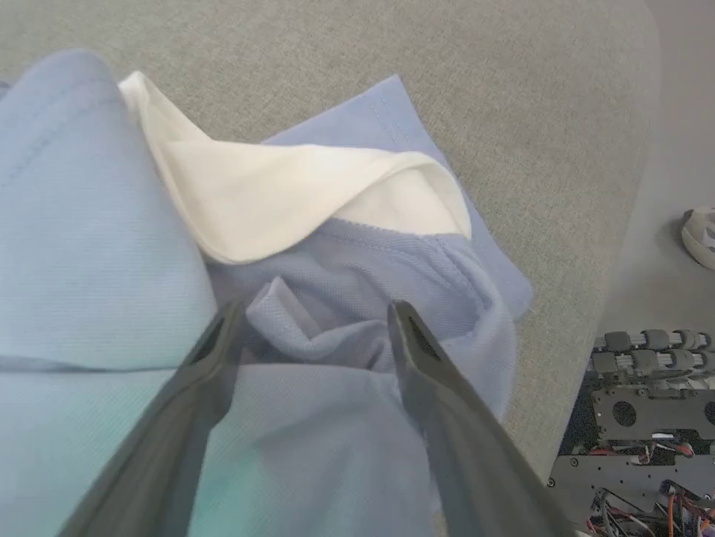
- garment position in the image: (78,224)
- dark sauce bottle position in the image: no dark sauce bottle in this image
